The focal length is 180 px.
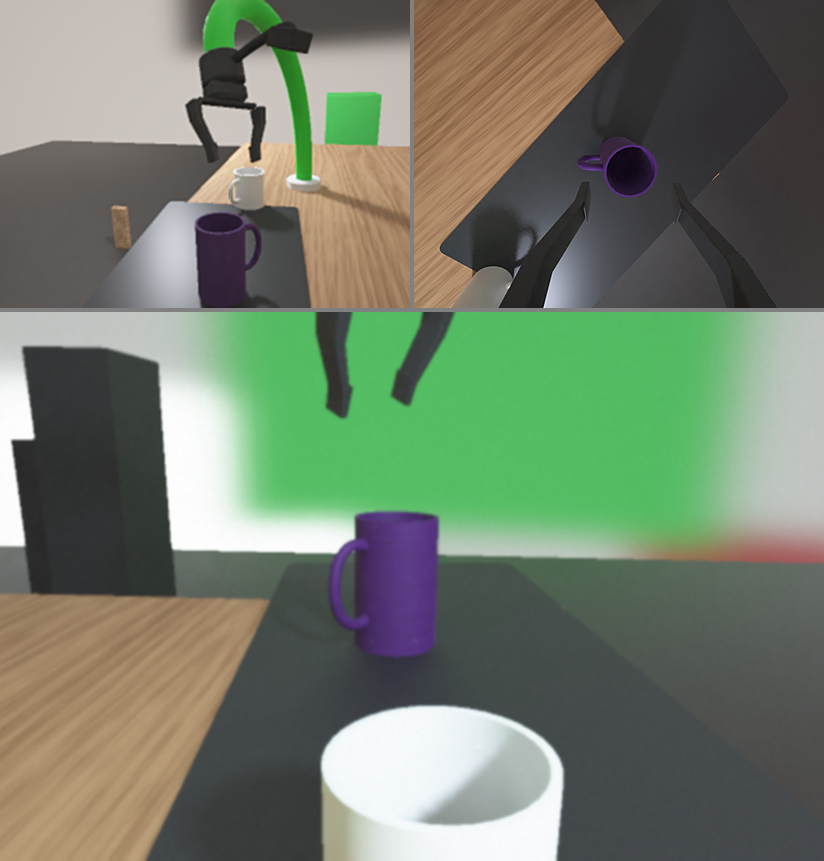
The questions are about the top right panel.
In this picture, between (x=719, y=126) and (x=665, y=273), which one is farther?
(x=665, y=273)

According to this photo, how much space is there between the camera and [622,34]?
3.436 feet

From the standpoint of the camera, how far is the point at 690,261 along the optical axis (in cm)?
143.2

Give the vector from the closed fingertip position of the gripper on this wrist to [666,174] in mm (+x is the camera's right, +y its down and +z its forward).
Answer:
(86, 11, 224)

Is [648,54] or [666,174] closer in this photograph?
[648,54]

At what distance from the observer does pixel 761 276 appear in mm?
1592

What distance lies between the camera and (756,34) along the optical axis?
1179 millimetres

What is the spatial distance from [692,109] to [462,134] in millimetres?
407

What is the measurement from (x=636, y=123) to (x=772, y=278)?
2165mm

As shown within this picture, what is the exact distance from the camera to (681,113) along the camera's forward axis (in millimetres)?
355

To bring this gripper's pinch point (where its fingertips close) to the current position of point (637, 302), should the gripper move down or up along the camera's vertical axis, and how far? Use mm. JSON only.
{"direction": "down", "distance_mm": 1117}

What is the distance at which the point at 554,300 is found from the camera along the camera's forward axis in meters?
0.39

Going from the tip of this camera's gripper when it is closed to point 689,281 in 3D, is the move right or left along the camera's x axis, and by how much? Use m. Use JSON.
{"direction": "right", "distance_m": 0.556}

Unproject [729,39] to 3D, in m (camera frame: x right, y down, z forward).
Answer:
(0.207, -0.214, 0.344)

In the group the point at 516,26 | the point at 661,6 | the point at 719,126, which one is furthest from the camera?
the point at 719,126

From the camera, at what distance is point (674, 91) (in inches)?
13.55

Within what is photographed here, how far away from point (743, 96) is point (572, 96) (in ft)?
1.10

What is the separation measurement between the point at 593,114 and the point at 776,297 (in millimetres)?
2432

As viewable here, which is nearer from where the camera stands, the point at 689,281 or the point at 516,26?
the point at 516,26

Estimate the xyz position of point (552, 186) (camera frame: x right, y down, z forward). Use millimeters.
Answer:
(-123, 59, 339)

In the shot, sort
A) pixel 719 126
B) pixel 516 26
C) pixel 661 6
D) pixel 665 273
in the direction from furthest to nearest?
pixel 665 273, pixel 719 126, pixel 661 6, pixel 516 26

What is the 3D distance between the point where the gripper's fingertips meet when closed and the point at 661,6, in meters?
0.33

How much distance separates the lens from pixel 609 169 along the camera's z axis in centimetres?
34.8

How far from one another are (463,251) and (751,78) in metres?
0.64

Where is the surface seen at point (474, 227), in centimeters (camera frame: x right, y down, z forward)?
(-25.9, 13.1, 33.0)

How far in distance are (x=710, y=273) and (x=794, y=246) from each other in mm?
796

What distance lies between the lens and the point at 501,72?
0.29m
